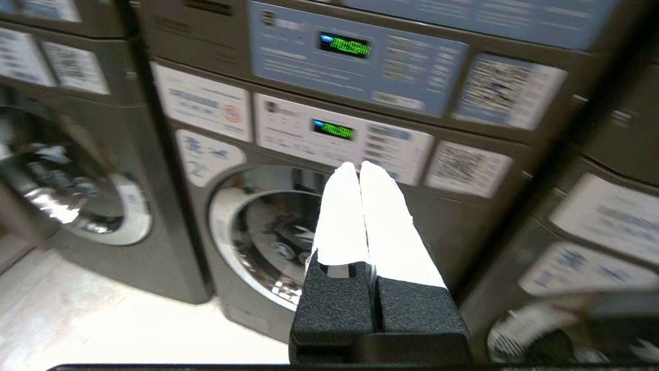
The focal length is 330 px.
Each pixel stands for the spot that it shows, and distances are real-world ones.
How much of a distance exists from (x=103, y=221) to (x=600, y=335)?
1275 mm

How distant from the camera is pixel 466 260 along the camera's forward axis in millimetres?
688

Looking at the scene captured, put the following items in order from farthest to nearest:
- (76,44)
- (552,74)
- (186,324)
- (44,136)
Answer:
(186,324)
(44,136)
(76,44)
(552,74)

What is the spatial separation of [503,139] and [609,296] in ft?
1.170

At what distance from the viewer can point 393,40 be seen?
415 millimetres

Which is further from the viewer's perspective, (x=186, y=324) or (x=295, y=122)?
(x=186, y=324)

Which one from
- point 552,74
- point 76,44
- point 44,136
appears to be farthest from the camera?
point 44,136

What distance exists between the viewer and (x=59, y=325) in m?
1.159

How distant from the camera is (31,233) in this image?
4.193 feet

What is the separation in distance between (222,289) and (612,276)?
3.180 ft

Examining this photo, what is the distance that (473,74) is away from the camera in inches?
16.58

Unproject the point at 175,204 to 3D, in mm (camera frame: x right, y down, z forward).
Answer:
(-408, 48, 883)

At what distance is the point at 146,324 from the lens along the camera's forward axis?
1187 millimetres

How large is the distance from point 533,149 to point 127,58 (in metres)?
0.700

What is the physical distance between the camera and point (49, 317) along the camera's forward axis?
1.176 meters

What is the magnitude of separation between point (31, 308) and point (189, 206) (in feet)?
2.740

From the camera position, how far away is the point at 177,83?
567mm

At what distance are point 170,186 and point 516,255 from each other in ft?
2.570

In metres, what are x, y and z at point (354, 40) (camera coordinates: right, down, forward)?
(0.032, -0.186, 0.427)

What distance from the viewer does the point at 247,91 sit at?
0.527 m

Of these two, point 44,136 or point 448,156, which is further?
point 44,136

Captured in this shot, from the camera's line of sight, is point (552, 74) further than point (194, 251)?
No

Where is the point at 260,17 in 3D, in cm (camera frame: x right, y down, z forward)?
(-9.2, -22.3, 44.1)
